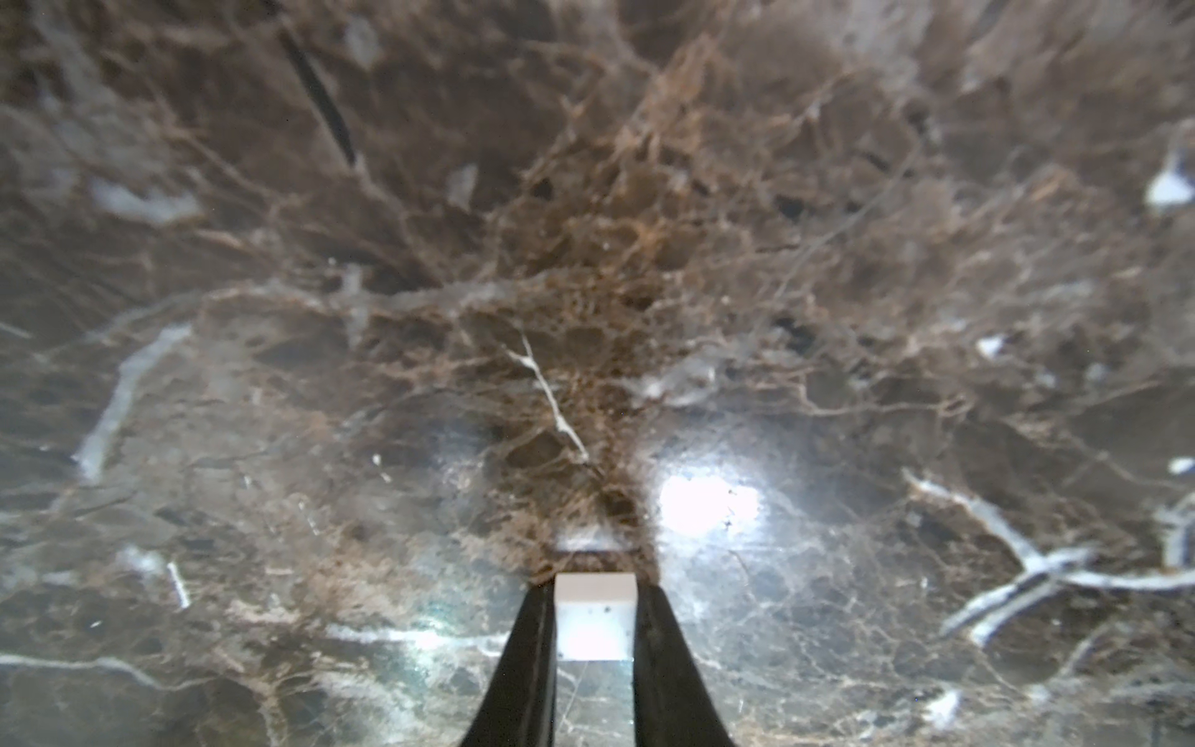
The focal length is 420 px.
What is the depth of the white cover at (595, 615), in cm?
8.6
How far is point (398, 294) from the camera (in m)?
0.07
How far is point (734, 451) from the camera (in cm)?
8.2
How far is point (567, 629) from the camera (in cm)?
8.9
